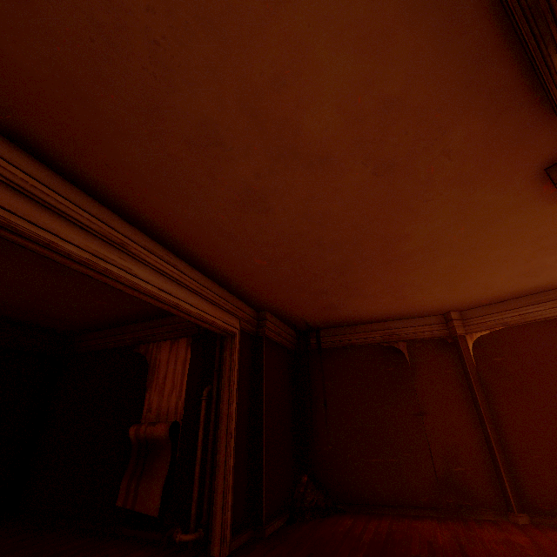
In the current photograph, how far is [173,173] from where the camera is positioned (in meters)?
2.80

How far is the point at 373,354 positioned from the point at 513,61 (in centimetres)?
599

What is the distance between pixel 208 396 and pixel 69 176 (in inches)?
161

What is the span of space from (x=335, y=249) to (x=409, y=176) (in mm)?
1440

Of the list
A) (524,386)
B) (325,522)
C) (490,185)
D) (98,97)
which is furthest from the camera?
(524,386)

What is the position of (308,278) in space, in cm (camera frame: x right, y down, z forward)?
(52, -1, 486)

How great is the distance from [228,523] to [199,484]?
815mm

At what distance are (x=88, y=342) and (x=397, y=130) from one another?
8.09m

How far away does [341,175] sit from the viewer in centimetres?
287

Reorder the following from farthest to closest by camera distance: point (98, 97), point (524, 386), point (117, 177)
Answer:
point (524, 386) → point (117, 177) → point (98, 97)

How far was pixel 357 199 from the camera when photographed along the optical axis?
10.4ft

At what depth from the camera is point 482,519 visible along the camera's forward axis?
503cm

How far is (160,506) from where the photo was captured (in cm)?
469

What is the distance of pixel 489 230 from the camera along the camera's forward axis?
12.3 feet

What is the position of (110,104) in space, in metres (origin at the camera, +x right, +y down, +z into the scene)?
(-1.33, -1.37, 2.19)

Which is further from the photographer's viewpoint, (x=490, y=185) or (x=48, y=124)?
(x=490, y=185)

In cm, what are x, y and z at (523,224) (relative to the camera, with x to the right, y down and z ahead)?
(321, -71, 365)

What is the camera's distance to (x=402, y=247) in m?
4.07

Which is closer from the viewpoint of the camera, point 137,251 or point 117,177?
point 117,177

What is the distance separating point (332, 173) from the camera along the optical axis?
284 cm

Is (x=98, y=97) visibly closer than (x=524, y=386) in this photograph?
Yes

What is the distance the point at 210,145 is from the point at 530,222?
160 inches

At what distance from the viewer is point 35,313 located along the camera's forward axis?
6.04 meters
